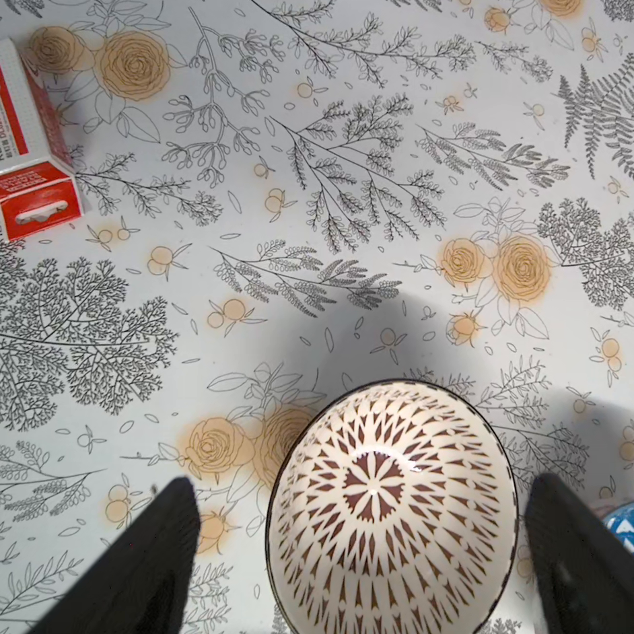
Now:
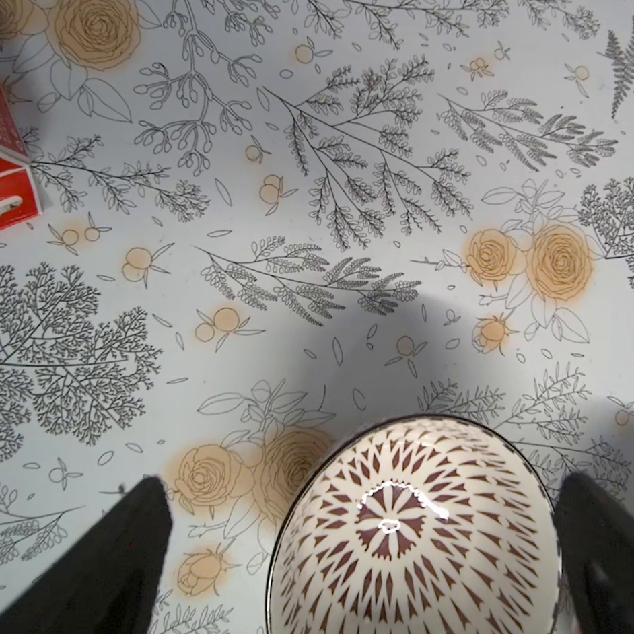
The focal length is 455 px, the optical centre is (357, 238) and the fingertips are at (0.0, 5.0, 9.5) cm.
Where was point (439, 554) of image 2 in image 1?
[415, 518]
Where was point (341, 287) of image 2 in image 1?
[333, 285]
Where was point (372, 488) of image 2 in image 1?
[357, 457]
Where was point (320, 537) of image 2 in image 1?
[311, 496]
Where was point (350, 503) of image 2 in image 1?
[338, 469]
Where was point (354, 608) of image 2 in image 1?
[340, 561]
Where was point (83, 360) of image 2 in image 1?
[111, 341]
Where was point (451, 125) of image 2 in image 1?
[428, 150]
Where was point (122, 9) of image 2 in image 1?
[156, 52]
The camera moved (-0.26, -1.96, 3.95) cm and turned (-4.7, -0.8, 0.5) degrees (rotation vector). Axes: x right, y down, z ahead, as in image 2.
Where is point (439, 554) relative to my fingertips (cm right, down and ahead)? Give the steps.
Match in image 1: (415, 518)
Lens distortion: small
With the camera's turn undone = (415, 518) rotated by (4.7, 0.8, -0.5) degrees = (421, 469)
Parallax in y = 469 − 554 = -85 px
Pixels from centre = 469 − 238 = 231 px
Depth = (focal length × move down − pixels from centre × move ahead) ÷ parallax = (455 × (-1.96) − 231 × 3.95) ÷ (-85) = (-891.8 − 912.45) ÷ (-85) = -1804.25 ÷ (-85) = 21.2 cm
Right of the camera ≈ 3.8 cm
Down from the camera ≈ 13.8 cm
Offset = (right, down, depth) − fingertips = (3.8, 13.8, 21.2) − (0.0, 5.0, 9.5) = (3.8, 8.8, 11.7) cm
If I closed now, would that point be between the fingertips? no
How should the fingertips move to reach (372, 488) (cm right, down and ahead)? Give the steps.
Match in image 1: (357, 457)
Lens distortion: small
With the camera's turn undone = (357, 457) rotated by (4.7, 0.8, -0.5) degrees = (365, 413)
Parallax in y = 413 − 488 = -75 px
Pixels from centre = 413 − 238 = 175 px
Depth = (focal length × move down − pixels from centre × move ahead) ÷ parallax = (455 × (-1.96) − 175 × 3.95) ÷ (-75) = (-891.8 − 691.25) ÷ (-75) = -1583.05 ÷ (-75) = 21.1 cm
Right of the camera ≈ 0.7 cm
Down from the camera ≈ 10.9 cm
Offset = (right, down, depth) − fingertips = (0.7, 10.9, 21.1) − (0.0, 5.0, 9.5) = (0.7, 5.9, 11.6) cm
If I closed now, would that point be between the fingertips? no
